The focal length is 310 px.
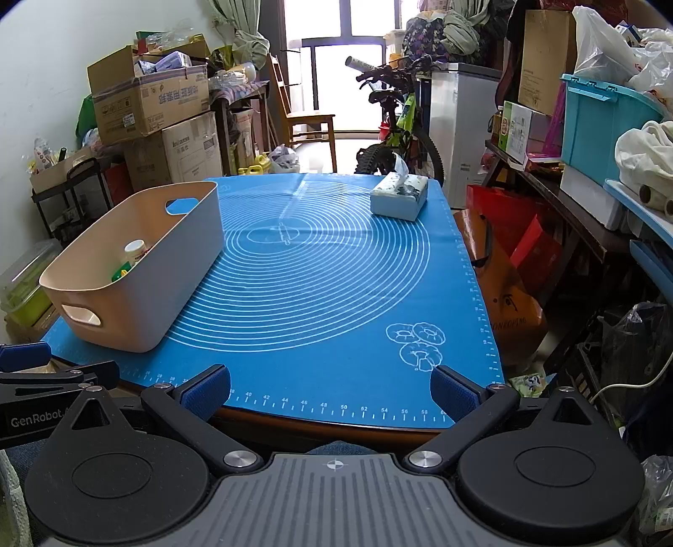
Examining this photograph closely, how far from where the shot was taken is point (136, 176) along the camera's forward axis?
1036 millimetres

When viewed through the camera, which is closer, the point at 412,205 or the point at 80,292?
the point at 80,292

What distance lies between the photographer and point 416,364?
0.32m

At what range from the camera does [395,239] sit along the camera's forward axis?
0.52m

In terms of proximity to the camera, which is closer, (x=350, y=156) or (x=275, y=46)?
(x=275, y=46)

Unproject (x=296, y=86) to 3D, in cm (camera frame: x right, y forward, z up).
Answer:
(-33.6, 234.7, 187.3)

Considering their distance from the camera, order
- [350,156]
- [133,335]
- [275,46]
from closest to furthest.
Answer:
[133,335] < [275,46] < [350,156]

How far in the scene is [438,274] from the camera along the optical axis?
444mm

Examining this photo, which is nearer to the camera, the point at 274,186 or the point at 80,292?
the point at 80,292

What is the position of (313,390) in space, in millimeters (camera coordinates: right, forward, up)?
(-21, 304, -94)

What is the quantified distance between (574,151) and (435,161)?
0.92m

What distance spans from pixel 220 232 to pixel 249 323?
0.630ft

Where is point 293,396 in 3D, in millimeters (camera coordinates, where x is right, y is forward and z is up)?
(-41, 299, -99)

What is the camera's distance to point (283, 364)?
33.1 centimetres

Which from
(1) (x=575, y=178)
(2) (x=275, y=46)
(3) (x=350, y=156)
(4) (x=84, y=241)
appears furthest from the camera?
(3) (x=350, y=156)

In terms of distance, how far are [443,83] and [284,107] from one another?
1.11 meters

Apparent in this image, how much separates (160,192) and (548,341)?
1.10m

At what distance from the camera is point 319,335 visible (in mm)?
362

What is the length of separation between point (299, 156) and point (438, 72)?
1.28m

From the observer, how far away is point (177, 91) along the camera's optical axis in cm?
91.6

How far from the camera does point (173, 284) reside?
36.0 centimetres

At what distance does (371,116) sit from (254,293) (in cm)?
313.7

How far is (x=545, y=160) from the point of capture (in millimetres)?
777
